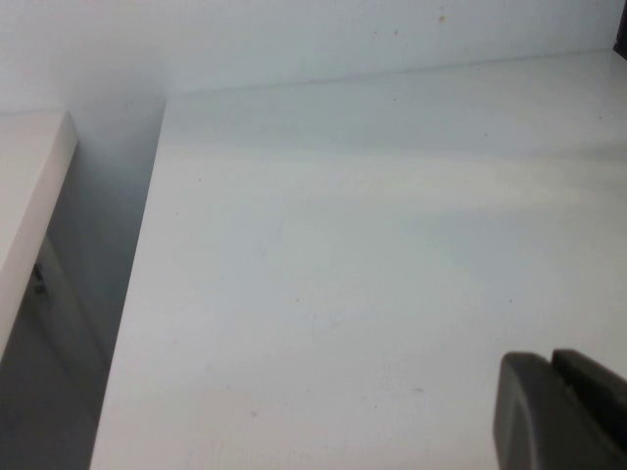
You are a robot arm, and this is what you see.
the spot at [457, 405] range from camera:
29.9 centimeters.
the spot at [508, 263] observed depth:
37.4 centimeters.
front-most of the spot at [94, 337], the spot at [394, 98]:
The spot at [394, 98].
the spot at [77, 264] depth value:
72.5 centimeters.
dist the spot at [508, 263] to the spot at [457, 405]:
11.4 centimeters.
